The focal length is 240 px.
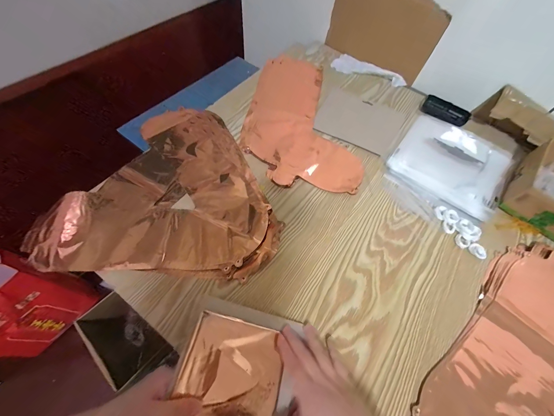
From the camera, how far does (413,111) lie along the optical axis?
2.083 ft

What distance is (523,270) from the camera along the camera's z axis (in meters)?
0.427

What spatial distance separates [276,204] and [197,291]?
20.0cm

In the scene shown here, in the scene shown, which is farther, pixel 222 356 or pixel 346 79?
pixel 346 79

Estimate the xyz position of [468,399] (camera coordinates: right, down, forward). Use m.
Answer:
(0.261, 0.260, 0.333)

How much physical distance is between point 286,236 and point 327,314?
14.0 cm

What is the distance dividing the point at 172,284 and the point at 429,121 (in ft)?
2.201

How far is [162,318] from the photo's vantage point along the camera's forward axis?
1.152ft

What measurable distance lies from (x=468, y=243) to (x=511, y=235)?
0.333 ft

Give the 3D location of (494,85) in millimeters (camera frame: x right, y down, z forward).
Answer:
(517, -292, 583)

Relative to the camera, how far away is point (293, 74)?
661 mm

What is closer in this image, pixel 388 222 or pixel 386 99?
pixel 388 222

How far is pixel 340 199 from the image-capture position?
18.77 inches

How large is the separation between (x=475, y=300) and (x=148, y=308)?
0.513 metres

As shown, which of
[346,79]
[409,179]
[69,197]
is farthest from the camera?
[346,79]

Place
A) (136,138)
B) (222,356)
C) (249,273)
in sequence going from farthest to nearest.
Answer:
(136,138) → (249,273) → (222,356)

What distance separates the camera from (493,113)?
570mm

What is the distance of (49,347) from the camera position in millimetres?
983

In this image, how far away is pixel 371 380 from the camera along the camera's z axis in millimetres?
334

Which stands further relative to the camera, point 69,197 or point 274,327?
point 69,197

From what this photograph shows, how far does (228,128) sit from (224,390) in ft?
1.563

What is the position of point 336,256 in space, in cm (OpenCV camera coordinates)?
(10.2, 8.3, 41.9)

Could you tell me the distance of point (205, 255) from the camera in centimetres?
39.6
